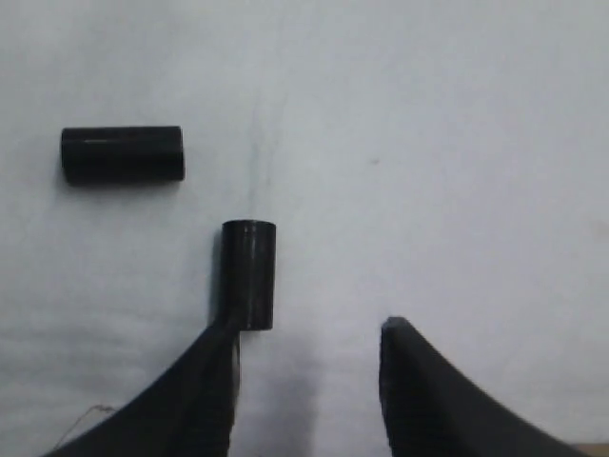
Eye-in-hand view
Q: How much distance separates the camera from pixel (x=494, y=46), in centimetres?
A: approximately 21.3 centimetres
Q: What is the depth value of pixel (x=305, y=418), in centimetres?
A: approximately 16.8 centimetres
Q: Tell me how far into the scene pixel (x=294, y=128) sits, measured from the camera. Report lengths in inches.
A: approximately 7.1 inches
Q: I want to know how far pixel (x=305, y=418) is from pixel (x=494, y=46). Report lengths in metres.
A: approximately 0.177 metres
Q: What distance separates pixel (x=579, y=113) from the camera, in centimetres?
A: approximately 22.4 centimetres
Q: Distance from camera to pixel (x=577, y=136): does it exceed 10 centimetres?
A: yes
